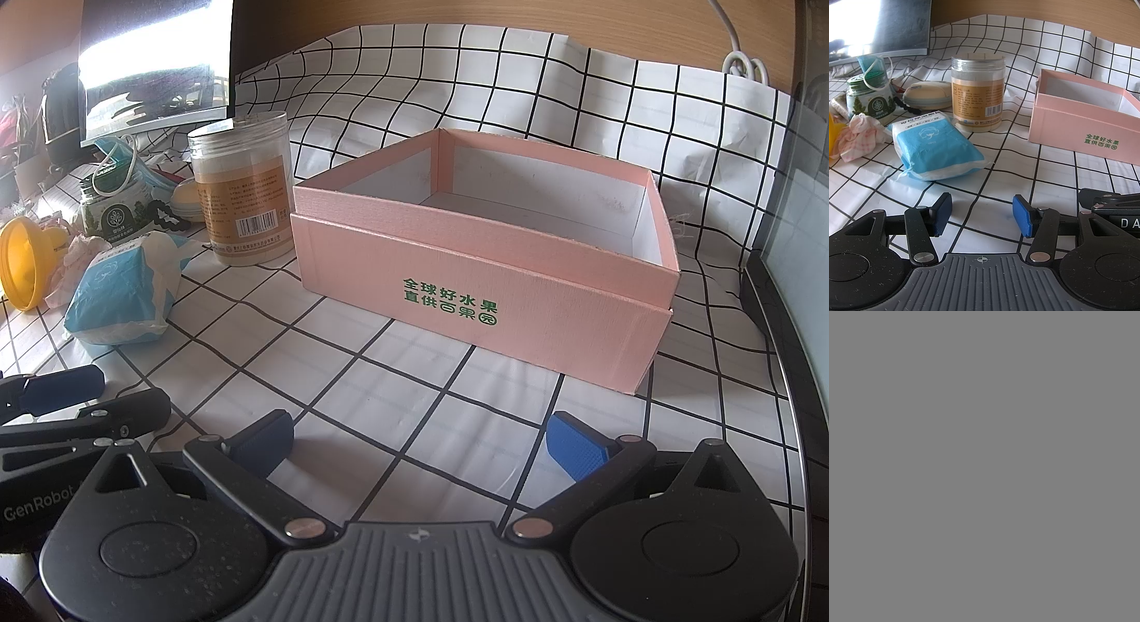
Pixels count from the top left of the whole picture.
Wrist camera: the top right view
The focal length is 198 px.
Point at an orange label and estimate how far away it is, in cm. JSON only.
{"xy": [978, 92], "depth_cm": 24.6}
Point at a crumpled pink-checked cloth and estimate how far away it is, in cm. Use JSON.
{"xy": [859, 137], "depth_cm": 21.4}
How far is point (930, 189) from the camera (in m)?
0.186
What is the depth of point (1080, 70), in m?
0.371
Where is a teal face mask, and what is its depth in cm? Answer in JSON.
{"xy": [872, 67], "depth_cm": 25.0}
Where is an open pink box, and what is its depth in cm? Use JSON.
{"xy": [1096, 126], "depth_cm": 21.6}
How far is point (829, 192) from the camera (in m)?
0.171
